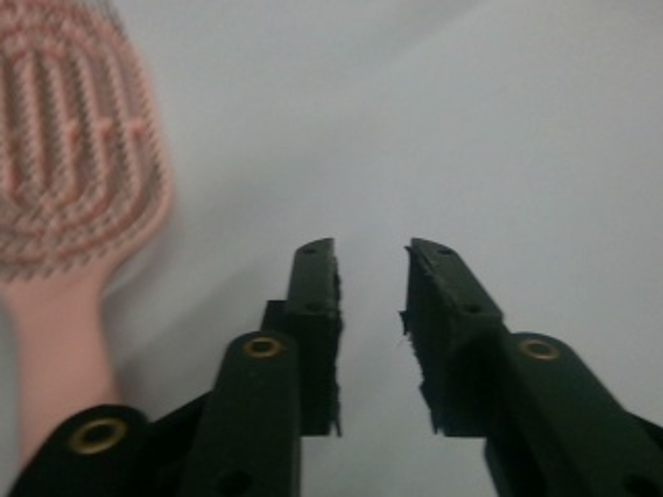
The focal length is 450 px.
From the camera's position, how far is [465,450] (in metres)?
0.14

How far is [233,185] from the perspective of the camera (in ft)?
0.56

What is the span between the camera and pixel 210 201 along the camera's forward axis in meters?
0.17

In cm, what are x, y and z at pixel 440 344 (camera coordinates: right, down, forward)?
(2.0, 1.7, 8.1)

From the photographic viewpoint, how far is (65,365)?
0.373ft

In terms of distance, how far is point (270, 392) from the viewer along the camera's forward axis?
6.3 cm

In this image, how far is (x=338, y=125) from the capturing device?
7.51 inches

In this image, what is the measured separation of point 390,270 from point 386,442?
0.06 m

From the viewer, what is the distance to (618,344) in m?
0.17

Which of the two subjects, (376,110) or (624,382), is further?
(376,110)

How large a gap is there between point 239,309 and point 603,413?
0.12m

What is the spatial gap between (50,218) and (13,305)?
0.03m

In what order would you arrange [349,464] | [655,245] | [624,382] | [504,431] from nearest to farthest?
[504,431], [349,464], [624,382], [655,245]

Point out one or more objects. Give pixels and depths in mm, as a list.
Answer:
- brush (30, 156): 148 mm

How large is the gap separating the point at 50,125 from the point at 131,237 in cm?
5.7

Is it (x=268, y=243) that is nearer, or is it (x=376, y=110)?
(x=268, y=243)

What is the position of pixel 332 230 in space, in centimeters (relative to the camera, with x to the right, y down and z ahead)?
(0.0, -0.7, 17.0)

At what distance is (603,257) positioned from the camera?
0.601 ft
